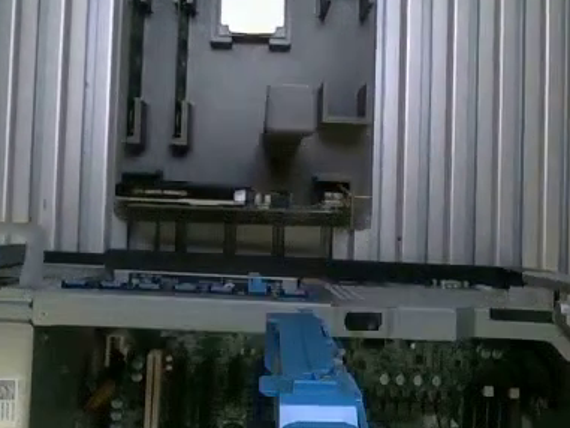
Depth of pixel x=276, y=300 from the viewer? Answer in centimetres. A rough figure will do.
32 cm

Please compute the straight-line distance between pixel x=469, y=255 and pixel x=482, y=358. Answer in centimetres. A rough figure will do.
8 cm

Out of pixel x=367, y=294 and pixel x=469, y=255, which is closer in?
pixel x=367, y=294

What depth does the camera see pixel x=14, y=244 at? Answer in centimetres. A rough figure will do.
34 cm

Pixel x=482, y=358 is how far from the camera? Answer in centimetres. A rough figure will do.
47 cm

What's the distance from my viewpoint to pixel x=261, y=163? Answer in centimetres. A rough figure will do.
47 cm

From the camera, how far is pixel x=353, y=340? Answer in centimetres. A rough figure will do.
46 cm

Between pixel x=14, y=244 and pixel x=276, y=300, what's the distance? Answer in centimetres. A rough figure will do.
16 cm

